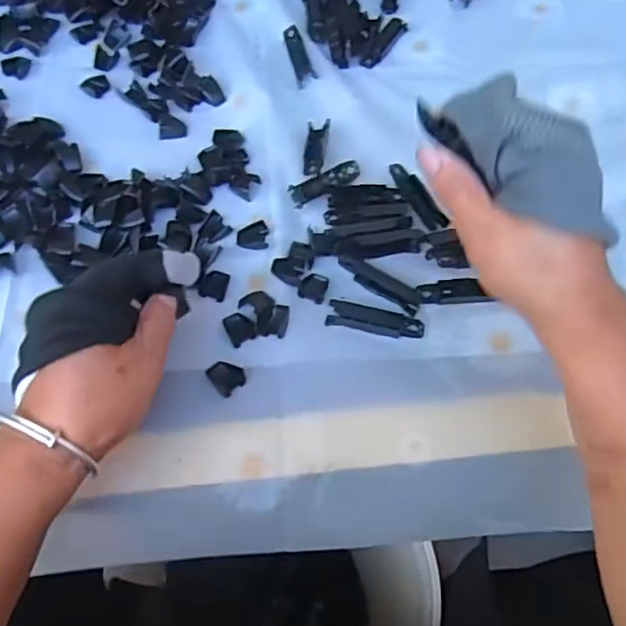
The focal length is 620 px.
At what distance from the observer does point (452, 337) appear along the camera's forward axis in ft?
1.39

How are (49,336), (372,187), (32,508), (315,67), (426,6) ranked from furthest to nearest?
(426,6) > (315,67) > (372,187) > (49,336) > (32,508)

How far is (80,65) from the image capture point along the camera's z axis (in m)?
0.53

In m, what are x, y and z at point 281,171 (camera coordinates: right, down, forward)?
(-0.025, -0.108, 0.483)

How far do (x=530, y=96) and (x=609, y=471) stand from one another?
0.36 m

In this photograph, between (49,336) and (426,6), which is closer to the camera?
(49,336)

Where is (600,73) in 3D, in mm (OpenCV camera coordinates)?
(254, -211, 569)

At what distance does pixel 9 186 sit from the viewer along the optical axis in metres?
0.46

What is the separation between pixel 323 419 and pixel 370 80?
1.012 ft

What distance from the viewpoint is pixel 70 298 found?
0.33m

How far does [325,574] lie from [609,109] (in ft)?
1.89

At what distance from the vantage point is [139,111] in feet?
1.67

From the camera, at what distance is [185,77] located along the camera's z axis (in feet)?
1.72

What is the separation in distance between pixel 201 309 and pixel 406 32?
331 millimetres

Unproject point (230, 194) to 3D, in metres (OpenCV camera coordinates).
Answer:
(-0.062, -0.088, 0.469)

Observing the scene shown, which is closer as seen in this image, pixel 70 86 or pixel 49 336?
pixel 49 336

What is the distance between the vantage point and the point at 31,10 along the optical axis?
54.8 cm

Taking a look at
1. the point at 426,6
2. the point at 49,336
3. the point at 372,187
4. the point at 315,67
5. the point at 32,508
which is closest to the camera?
the point at 32,508

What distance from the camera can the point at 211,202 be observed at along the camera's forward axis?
46.2 centimetres

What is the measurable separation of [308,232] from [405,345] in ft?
0.36

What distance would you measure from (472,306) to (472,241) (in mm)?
131

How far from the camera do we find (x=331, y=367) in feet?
1.32

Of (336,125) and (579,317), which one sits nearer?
(579,317)
